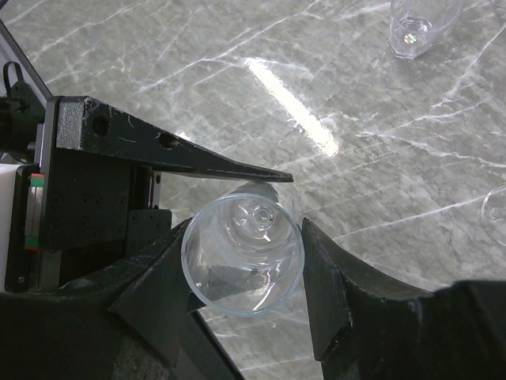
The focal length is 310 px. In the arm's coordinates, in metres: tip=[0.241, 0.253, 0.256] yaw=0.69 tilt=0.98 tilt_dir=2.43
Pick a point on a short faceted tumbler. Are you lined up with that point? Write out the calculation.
Short faceted tumbler: at (243, 248)
Where the gripper would land if lowered vertically: (260, 225)
Gap right in the image ≈ -0.009 m
Gap up in the image ≈ -0.012 m
Image right, in the arm's axes = (cos(yaw), sin(yaw)) = (cos(0.69), sin(0.69)) = (0.771, 0.637)
Image up, in the arm's axes = (-sin(yaw), cos(yaw)) = (-0.637, 0.771)
Move = gap right * image right + gap up * image up = -0.009 * (0.771, 0.637) + (-0.012) * (-0.637, 0.771) = (0.001, -0.015) m
Goal = tip + move = (0.241, 0.253) + (0.001, -0.015) = (0.242, 0.238) m
Length of the move = sqrt(0.001^2 + (-0.015)^2) = 0.015 m
Lined up (within 0.02 m)? 0.015 < 0.02, so yes
